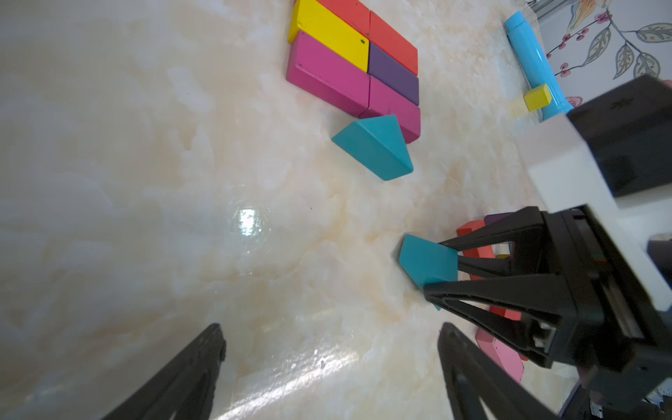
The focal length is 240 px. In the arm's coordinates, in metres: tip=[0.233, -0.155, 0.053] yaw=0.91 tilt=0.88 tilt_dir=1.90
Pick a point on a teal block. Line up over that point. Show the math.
Teal block: pixel (422, 260)
Going straight down, the gripper lands at: (289, 317)
Error right in the image ~ 0.095 m
Error up in the image ~ 0.029 m
Image right, in the arm's axes = (cos(yaw), sin(yaw)) = (cos(0.91), sin(0.91)) = (0.614, 0.790)
Image up, in the arm's axes = (-sin(yaw), cos(yaw)) = (-0.790, 0.614)
Move = error right * image right + error up * image up = 0.095 * (0.614, 0.790) + 0.029 * (-0.790, 0.614) = (0.035, 0.093) m
New position = tip + move = (0.233, -0.155) + (0.035, 0.093) = (0.268, -0.062) m
Length of the move = sqrt(0.035**2 + 0.093**2) = 0.099 m
Lined up before moving (within 0.02 m)? 0.099 >= 0.02, so no
